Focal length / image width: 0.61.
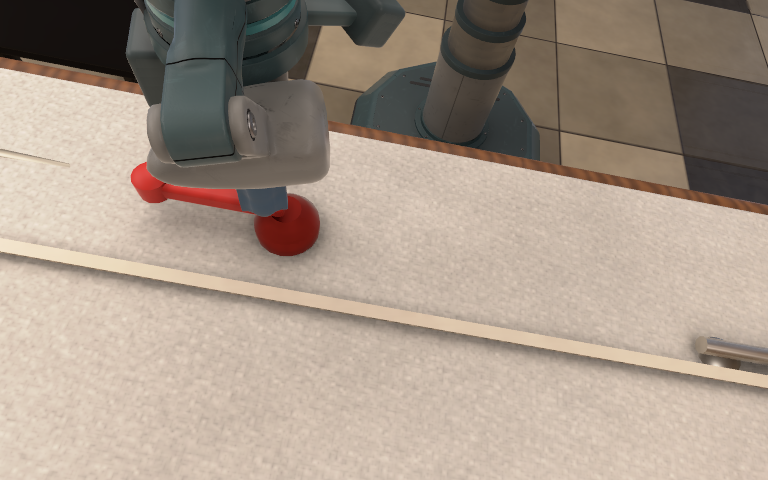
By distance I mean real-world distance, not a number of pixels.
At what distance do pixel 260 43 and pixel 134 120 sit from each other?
0.284 m

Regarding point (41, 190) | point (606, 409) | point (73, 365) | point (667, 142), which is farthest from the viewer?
point (667, 142)

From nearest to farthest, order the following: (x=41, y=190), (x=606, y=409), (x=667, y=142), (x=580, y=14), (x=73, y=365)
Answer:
1. (x=73, y=365)
2. (x=606, y=409)
3. (x=41, y=190)
4. (x=667, y=142)
5. (x=580, y=14)

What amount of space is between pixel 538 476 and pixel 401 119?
1.030m

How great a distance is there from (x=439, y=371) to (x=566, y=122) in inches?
56.40

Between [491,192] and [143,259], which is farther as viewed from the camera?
[491,192]

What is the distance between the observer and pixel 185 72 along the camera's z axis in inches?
5.64

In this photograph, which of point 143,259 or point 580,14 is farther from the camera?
point 580,14

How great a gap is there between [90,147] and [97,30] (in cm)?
53.3

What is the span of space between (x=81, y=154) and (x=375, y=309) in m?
0.278

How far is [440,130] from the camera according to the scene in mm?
1181

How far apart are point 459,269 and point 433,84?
82.2cm

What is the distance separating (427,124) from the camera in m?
1.207

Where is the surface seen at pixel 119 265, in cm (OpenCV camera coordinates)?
(-19.5, 1.9, 35.3)

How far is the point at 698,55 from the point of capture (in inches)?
71.56

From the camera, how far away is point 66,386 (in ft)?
1.046

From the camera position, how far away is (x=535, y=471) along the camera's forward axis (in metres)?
0.329

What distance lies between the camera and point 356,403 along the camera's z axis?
0.335 metres

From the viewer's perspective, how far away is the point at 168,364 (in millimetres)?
333

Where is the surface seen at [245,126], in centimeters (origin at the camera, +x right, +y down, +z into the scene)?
(-4.0, -3.3, 14.0)

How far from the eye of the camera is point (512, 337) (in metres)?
0.364

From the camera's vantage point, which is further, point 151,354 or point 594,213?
point 594,213

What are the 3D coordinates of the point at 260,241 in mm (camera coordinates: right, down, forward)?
(-97, 1, 375)
